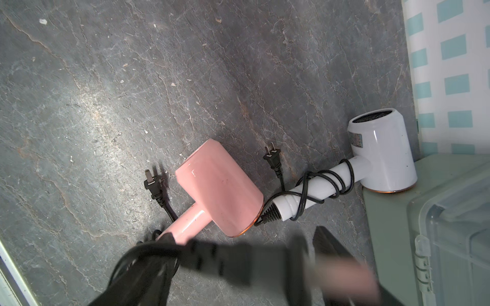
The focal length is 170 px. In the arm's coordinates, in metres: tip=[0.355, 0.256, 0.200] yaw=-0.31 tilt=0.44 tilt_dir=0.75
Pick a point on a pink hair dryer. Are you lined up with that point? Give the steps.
Pink hair dryer: at (228, 198)
Spot straight below the gripper: (220, 184)
Gap right in the image ≈ 0.011 m
Gap up in the image ≈ -0.017 m
Image right, in the arm's axes = (cos(yaw), sin(yaw)) = (cos(-0.31), sin(-0.31)) = (0.952, -0.305)
Image up, in the arm's axes = (-sin(yaw), cos(yaw)) = (0.305, 0.952)
Move = gap right * image right + gap up * image up = 0.011 * (0.952, -0.305) + (-0.017) * (0.305, 0.952) = (0.005, -0.020) m
New position = tip + move = (0.355, 0.256) + (0.005, -0.020) = (0.360, 0.236) m
Length of the move = sqrt(0.005^2 + (-0.020)^2) = 0.021 m
Lined up (within 0.02 m)? 0.021 >= 0.02, so no
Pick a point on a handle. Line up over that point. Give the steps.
Handle: at (194, 219)
Spot straight below the gripper: (220, 184)
Gap right in the image ≈ -0.032 m
Gap up in the image ≈ -0.051 m
Image right, in the arm's axes = (cos(yaw), sin(yaw)) = (cos(-0.31), sin(-0.31)) = (0.952, -0.305)
Image up, in the arm's axes = (-sin(yaw), cos(yaw)) = (0.305, 0.952)
Move = gap right * image right + gap up * image up = -0.032 * (0.952, -0.305) + (-0.051) * (0.305, 0.952) = (-0.046, -0.039) m
New position = tip + move = (0.355, 0.256) + (-0.046, -0.039) = (0.309, 0.217) m
Length of the move = sqrt((-0.046)^2 + (-0.039)^2) = 0.060 m
Lined up already (within 0.02 m)? 0.060 >= 0.02, so no
